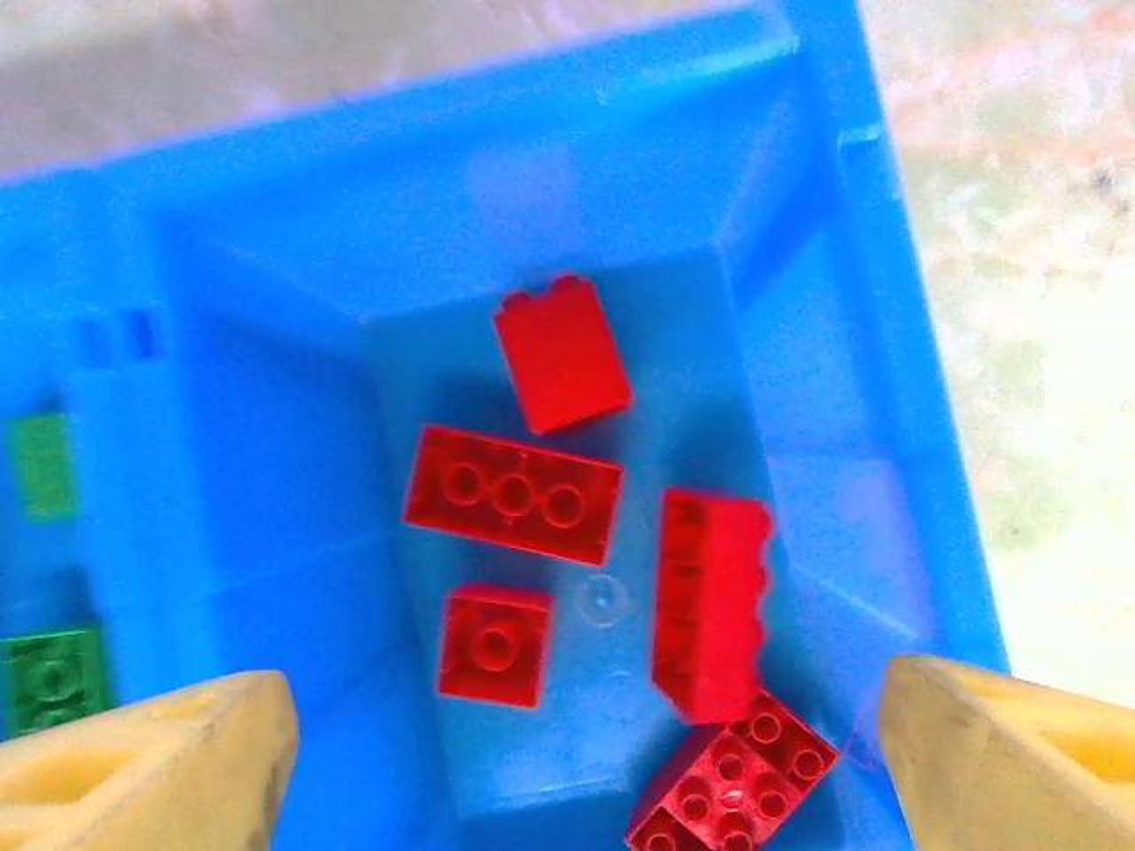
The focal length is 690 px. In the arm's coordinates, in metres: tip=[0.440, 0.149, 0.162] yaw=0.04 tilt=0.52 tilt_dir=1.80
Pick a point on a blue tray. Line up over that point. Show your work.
Blue tray: pixel (250, 309)
Going straight down, the gripper lands at: (627, 567)
Offset right in the image ~ -0.086 m
Offset up in the image ~ 0.073 m
Image right, in the arm's axes = (cos(yaw), sin(yaw)) = (cos(0.04), sin(0.04)) = (0.999, 0.040)
Image up, in the arm's axes = (-sin(yaw), cos(yaw)) = (-0.040, 0.999)
Move = offset right * image right + offset up * image up = -0.086 * (0.999, 0.040) + 0.073 * (-0.040, 0.999) = (-0.089, 0.069) m
Goal = tip + move = (0.440, 0.149) + (-0.089, 0.069) = (0.351, 0.218) m
Length of the move = sqrt((-0.089)**2 + 0.069**2) = 0.113 m
Lined up already (within 0.02 m)? 0.113 >= 0.02, so no
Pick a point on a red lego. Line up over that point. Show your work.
Red lego: pixel (557, 341)
Going straight down, the gripper lands at: (627, 567)
Offset right in the image ~ -0.017 m
Offset up in the image ~ 0.070 m
Image right, in the arm's axes = (cos(yaw), sin(yaw)) = (cos(0.04), sin(0.04)) = (0.999, 0.040)
Image up, in the arm's axes = (-sin(yaw), cos(yaw)) = (-0.040, 0.999)
Move = offset right * image right + offset up * image up = -0.017 * (0.999, 0.040) + 0.070 * (-0.040, 0.999) = (-0.020, 0.069) m
Goal = tip + move = (0.440, 0.149) + (-0.020, 0.069) = (0.420, 0.218) m
Length of the move = sqrt((-0.020)**2 + 0.069**2) = 0.072 m
Lined up already (within 0.02 m)? 0.072 >= 0.02, so no
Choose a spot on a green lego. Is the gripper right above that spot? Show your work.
Green lego: pixel (41, 447)
Going straight down, the gripper lands at: (627, 567)
Offset right in the image ~ -0.187 m
Offset up in the image ~ 0.044 m
Image right, in the arm's axes = (cos(yaw), sin(yaw)) = (cos(0.04), sin(0.04)) = (0.999, 0.040)
Image up, in the arm's axes = (-sin(yaw), cos(yaw)) = (-0.040, 0.999)
Move = offset right * image right + offset up * image up = -0.187 * (0.999, 0.040) + 0.044 * (-0.040, 0.999) = (-0.189, 0.036) m
Goal = tip + move = (0.440, 0.149) + (-0.189, 0.036) = (0.251, 0.185) m
Length of the move = sqrt((-0.189)**2 + 0.036**2) = 0.192 m
Lined up (within 0.02 m)? 0.192 >= 0.02, so no
